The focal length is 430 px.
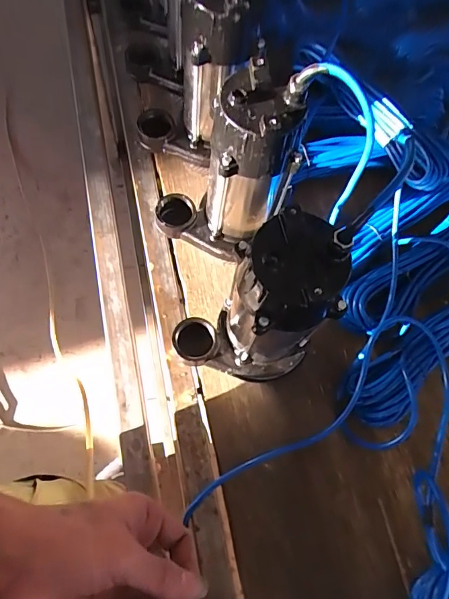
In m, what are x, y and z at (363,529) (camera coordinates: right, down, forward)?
(0.172, 0.284, 0.530)

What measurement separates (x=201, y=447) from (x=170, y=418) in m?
0.767

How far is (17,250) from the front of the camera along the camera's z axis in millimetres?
1508

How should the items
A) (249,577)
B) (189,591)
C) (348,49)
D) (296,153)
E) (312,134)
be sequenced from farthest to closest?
1. (348,49)
2. (312,134)
3. (249,577)
4. (296,153)
5. (189,591)

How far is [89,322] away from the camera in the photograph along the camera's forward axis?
136.5 cm

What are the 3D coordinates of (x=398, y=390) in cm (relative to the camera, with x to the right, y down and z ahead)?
(22.3, 11.6, 54.6)

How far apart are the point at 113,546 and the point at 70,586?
1.20 inches

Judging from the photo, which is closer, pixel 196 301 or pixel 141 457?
pixel 141 457

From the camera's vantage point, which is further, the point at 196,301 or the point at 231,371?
the point at 196,301

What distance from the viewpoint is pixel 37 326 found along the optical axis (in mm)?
1373

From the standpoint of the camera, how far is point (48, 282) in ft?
4.776

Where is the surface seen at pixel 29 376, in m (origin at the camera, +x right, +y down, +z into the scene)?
(-0.605, 0.239, 1.330)

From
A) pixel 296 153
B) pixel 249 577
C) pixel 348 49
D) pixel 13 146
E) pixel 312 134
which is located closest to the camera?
pixel 296 153

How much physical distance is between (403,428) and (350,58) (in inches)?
30.65

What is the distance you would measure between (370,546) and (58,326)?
1117 mm

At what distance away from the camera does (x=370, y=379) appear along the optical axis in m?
0.552

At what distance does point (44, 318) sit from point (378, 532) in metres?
1.175

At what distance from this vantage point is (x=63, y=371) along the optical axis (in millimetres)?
1333

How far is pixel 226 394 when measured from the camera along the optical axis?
569mm

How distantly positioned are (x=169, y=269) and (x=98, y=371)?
2.694 feet

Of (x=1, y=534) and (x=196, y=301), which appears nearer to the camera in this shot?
(x=1, y=534)

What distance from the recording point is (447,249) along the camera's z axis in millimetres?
633

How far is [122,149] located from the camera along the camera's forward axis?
139.6cm
